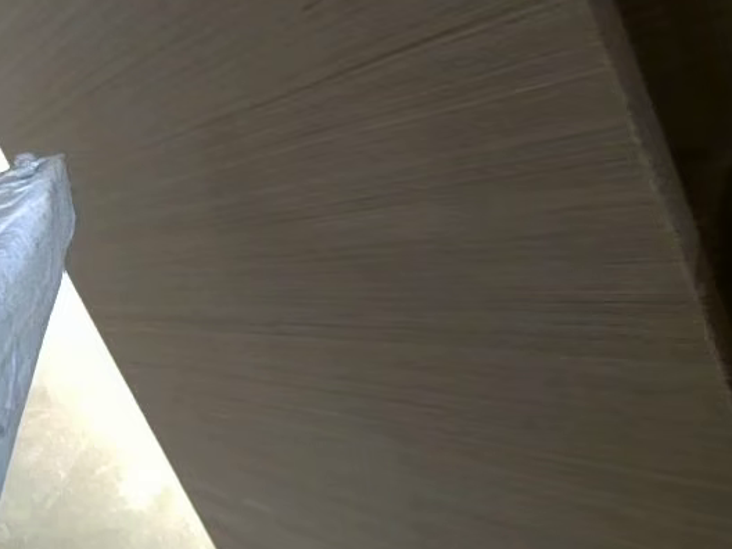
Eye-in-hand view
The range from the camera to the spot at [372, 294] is 0.192 metres.
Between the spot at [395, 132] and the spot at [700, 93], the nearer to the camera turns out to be the spot at [700, 93].
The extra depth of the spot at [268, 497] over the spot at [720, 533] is 0.141 metres.
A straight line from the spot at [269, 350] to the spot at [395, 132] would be 0.097 metres long.
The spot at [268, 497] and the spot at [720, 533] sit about 0.171 metres from each other.
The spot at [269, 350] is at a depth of 0.242 metres.
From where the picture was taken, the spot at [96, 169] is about 0.269 metres away.
